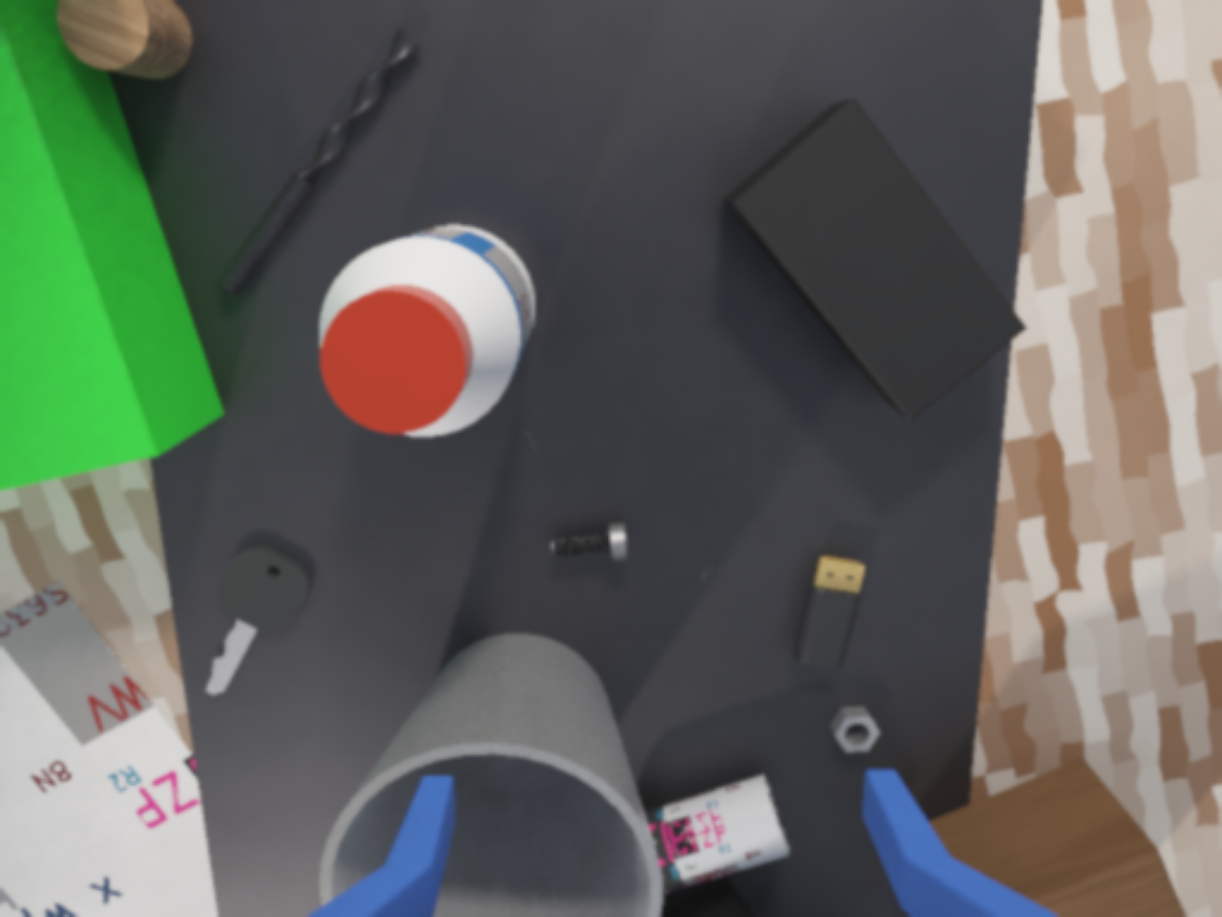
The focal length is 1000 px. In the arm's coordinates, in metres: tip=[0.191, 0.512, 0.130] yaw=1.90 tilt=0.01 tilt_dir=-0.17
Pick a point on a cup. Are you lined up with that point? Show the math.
Cup: at (507, 803)
Going straight down, the gripper lands at: (634, 526)
Offset right in the image ≈ -0.044 m
Offset up in the image ≈ -0.094 m
Image right, in the arm's axes = (cos(yaw), sin(yaw)) = (cos(1.90), sin(1.90)) = (-0.323, 0.946)
Image up, in the arm's axes = (-sin(yaw), cos(yaw)) = (-0.946, -0.323)
Move = offset right × image right + offset up × image up = -0.044 × (-0.323, 0.946) + (-0.094) × (-0.946, -0.323) = (0.103, -0.011) m
New position = tip + move = (0.191, 0.512) + (0.103, -0.011) = (0.294, 0.501) m
Length of the move = √(0.103² + (-0.011)²) = 0.104 m
Lined up (within 0.02 m)? 0.104 ≥ 0.02, so no
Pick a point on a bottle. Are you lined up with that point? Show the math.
Bottle: at (426, 330)
Going straight down, the gripper lands at: (634, 526)
Offset right in the image ≈ -0.046 m
Offset up in the image ≈ 0.078 m
Image right, in the arm's axes = (cos(yaw), sin(yaw)) = (cos(1.90), sin(1.90)) = (-0.323, 0.946)
Image up, in the arm's axes = (-sin(yaw), cos(yaw)) = (-0.946, -0.323)
Move = offset right × image right + offset up × image up = -0.046 × (-0.323, 0.946) + 0.078 × (-0.946, -0.323) = (-0.059, -0.069) m
New position = tip + move = (0.191, 0.512) + (-0.059, -0.069) = (0.132, 0.443) m
Length of the move = √((-0.059)² + (-0.069)²) = 0.091 m
Lined up (within 0.02 m)? 0.091 ≥ 0.02, so no
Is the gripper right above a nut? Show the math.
Nut: at (855, 739)
Going straight down, the gripper lands at: (634, 526)
Offset right in the image ≈ 0.074 m
Offset up in the image ≈ -0.075 m
Image right, in the arm's axes = (cos(yaw), sin(yaw)) = (cos(1.90), sin(1.90)) = (-0.323, 0.946)
Image up, in the arm's axes = (-sin(yaw), cos(yaw)) = (-0.946, -0.323)
Move = offset right × image right + offset up × image up = 0.074 × (-0.323, 0.946) + (-0.075) × (-0.946, -0.323) = (0.047, 0.094) m
New position = tip + move = (0.191, 0.512) + (0.047, 0.094) = (0.238, 0.606) m
Length of the move = √(0.047² + 0.094²) = 0.105 m
Lined up (within 0.02 m)? 0.105 ≥ 0.02, so no
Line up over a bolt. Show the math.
Bolt: at (595, 545)
Going straight down, the gripper lands at: (634, 526)
Offset right in the image ≈ -0.013 m
Offset up in the image ≈ -0.003 m
Image right, in the arm's axes = (cos(yaw), sin(yaw)) = (cos(1.90), sin(1.90)) = (-0.323, 0.946)
Image up, in the arm's axes = (-sin(yaw), cos(yaw)) = (-0.946, -0.323)
Move = offset right × image right + offset up × image up = -0.013 × (-0.323, 0.946) + (-0.003) × (-0.946, -0.323) = (0.007, -0.011) m
New position = tip + move = (0.191, 0.512) + (0.007, -0.011) = (0.198, 0.501) m
Length of the move = √(0.007² + (-0.011)²) = 0.013 m
Lined up already (within 0.02 m)? 0.013 < 0.02, so yes
